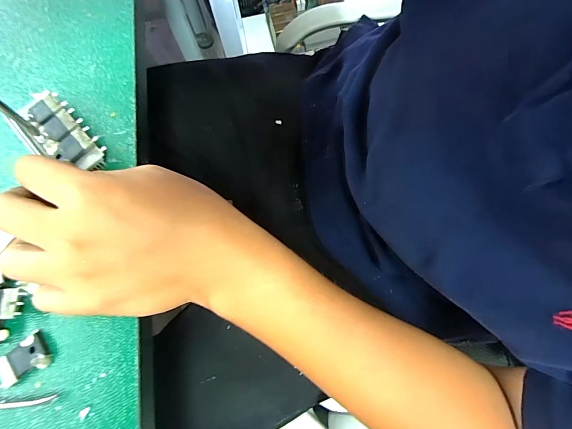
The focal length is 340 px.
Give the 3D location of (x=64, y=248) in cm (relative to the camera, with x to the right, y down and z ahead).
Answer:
(-10.6, 1.6, 16.0)

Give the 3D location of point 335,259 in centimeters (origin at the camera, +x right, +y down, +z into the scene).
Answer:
(5.6, 5.2, 39.2)

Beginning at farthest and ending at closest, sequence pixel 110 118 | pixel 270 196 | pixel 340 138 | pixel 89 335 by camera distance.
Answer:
pixel 270 196 → pixel 340 138 → pixel 110 118 → pixel 89 335

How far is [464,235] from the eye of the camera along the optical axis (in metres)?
0.250

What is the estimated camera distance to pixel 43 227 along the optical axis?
16.1 cm

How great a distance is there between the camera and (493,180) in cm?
22.4

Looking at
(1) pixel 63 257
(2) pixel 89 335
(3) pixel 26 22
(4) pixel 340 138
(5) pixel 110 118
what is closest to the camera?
(1) pixel 63 257

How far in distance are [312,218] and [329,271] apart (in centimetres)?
6.6

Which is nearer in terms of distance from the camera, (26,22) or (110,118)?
(110,118)

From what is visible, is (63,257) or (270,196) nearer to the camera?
(63,257)

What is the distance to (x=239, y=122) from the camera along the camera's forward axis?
0.430 metres

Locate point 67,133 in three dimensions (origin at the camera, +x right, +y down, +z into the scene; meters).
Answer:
(-0.139, -0.052, 0.214)

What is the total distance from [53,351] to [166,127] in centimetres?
29.4

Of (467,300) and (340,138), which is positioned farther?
(340,138)

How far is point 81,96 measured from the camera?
239mm

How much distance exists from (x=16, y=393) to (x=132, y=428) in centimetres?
7.0

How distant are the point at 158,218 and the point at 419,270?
209 mm

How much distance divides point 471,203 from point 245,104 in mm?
293

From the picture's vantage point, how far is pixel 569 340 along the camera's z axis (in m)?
0.193

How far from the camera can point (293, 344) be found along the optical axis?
0.205 metres

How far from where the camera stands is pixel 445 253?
10.34 inches

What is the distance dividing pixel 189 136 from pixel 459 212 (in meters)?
0.315

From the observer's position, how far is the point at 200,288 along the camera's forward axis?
0.615ft
